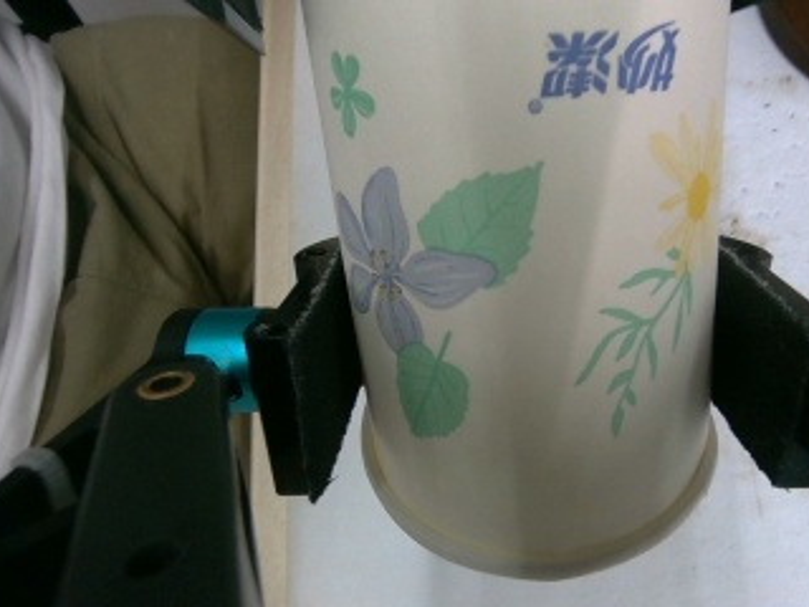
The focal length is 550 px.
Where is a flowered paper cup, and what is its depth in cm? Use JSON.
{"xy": [522, 115], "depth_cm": 6.7}
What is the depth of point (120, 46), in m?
0.323
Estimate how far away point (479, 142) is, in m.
0.068
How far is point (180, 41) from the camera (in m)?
0.327
